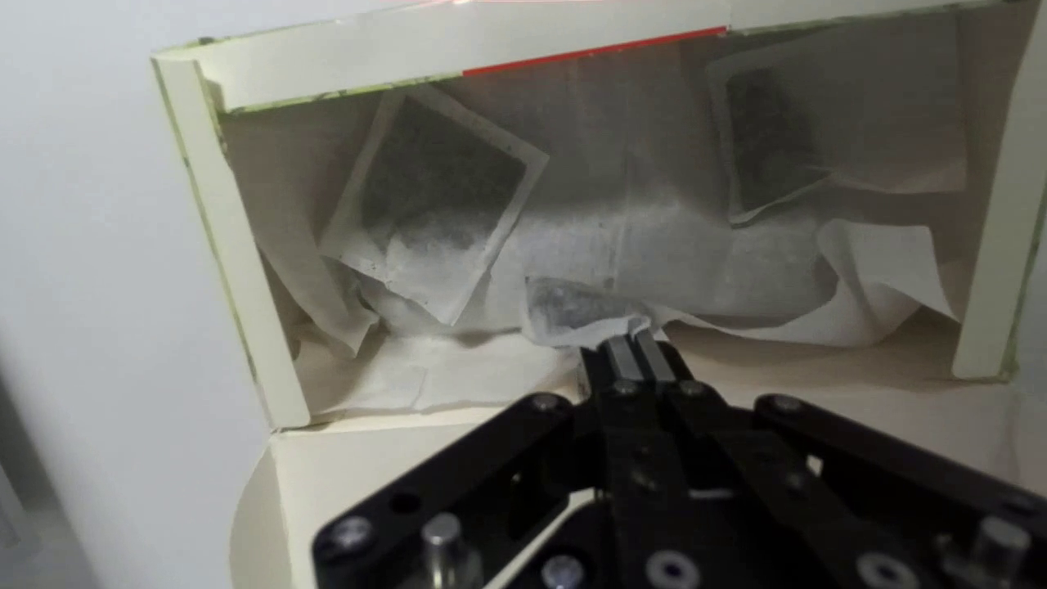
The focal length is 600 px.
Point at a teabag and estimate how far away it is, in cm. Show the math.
Location: (445, 173)
Endpoints: (377, 280), (475, 115)
Apparent span = √((475 − 377)² + (280 − 115)²) = 192 px
True span ≈ 7.3 cm
Distance = focal length × true span / apparent span = 600 × 7.3 / 192 = 22.8 cm
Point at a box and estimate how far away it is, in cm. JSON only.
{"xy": [263, 74], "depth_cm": 16.4}
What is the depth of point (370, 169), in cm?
22.4
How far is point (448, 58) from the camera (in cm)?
15.8
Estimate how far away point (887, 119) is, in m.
0.20
